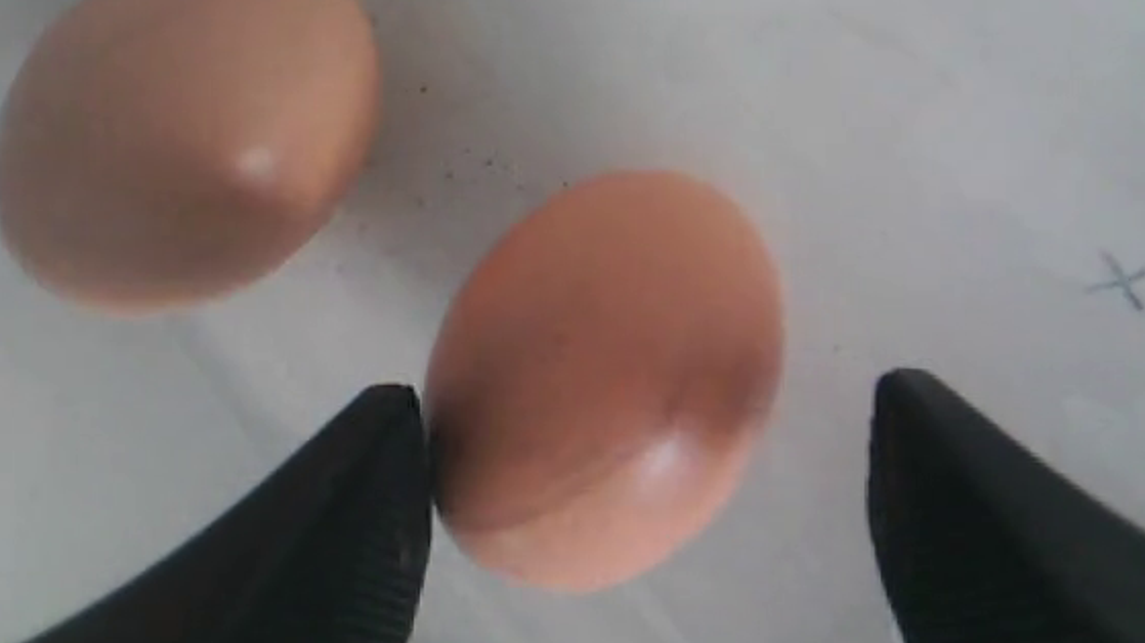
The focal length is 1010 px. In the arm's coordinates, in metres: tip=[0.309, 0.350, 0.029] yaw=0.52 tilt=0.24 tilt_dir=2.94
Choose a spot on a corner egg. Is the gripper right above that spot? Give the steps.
Corner egg: at (187, 119)
Spot straight below the gripper: (647, 456)
Gap right in the picture ~ -0.060 m
Gap up in the picture ~ 0.037 m
Picture right, in the arm's axes = (cos(yaw), sin(yaw)) = (cos(0.52), sin(0.52)) = (0.868, 0.497)
Picture up, in the arm's axes = (-sin(yaw), cos(yaw)) = (-0.497, 0.868)
Move = gap right * picture right + gap up * picture up = -0.060 * (0.868, 0.497) + 0.037 * (-0.497, 0.868) = (-0.070, 0.002) m
Goal = tip + move = (0.309, 0.350) + (-0.070, 0.002) = (0.239, 0.352) m
Distance to move = sqrt((-0.070)**2 + 0.002**2) = 0.070 m
Lined up (within 0.02 m)? 0.070 >= 0.02, so no
